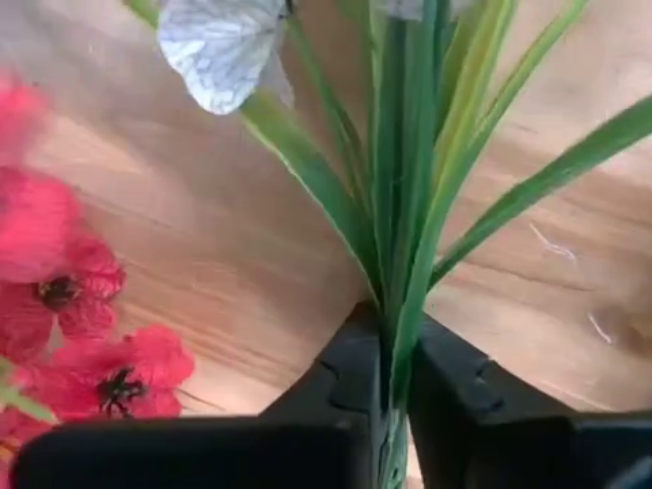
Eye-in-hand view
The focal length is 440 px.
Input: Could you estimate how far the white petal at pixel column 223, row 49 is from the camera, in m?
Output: 0.089 m
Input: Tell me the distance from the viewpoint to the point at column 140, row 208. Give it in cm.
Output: 11.4 cm
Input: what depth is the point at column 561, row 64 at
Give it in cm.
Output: 8.7 cm
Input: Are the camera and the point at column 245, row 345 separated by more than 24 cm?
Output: no
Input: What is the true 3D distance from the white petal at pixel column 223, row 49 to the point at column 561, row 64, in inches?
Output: 2.7 in
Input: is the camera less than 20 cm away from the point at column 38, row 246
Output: yes
